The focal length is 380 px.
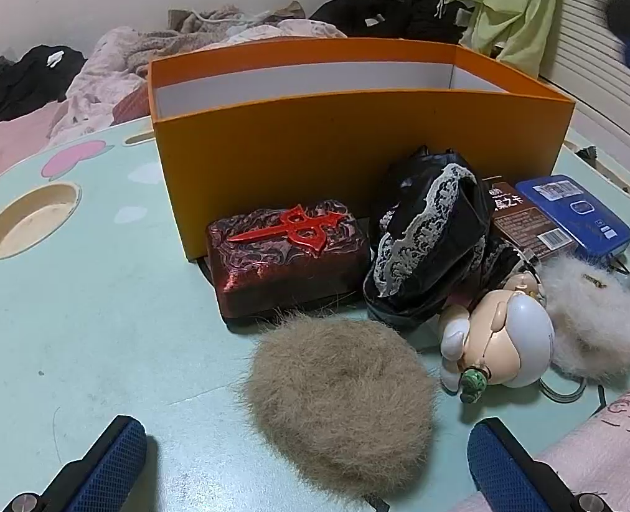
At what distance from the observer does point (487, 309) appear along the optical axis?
12.8 cm

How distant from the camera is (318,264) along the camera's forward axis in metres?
0.15

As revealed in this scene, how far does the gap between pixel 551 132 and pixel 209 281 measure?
22.3cm

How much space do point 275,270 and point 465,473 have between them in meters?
0.10

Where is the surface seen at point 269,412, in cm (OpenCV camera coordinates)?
(-1.3, 4.6, 10.7)

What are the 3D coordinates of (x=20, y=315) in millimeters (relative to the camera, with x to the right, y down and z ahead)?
(-155, 25, 158)

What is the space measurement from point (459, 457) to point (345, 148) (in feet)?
0.44

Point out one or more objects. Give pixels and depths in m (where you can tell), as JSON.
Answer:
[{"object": "pink floral blanket", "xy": [619, 486]}, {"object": "brown card pack", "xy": [526, 218], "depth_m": 0.175}, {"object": "brown fur puff", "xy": [340, 400], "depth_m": 0.102}, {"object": "orange box", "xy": [363, 144], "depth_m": 0.168}, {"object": "mint table", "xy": [58, 331], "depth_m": 0.152}, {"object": "black lace pouch", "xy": [432, 230]}]

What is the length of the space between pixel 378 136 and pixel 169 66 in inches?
6.26

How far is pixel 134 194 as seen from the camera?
23.1cm

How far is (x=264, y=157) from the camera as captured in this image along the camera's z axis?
0.16 metres

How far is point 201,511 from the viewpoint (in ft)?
0.33

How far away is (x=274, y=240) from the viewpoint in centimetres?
15.0

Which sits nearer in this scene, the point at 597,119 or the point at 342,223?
the point at 342,223

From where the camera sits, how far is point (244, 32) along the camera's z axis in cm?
61.0

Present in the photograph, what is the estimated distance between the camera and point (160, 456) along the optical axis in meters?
0.11

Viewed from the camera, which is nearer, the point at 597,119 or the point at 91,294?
the point at 91,294

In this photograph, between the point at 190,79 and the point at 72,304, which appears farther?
the point at 190,79
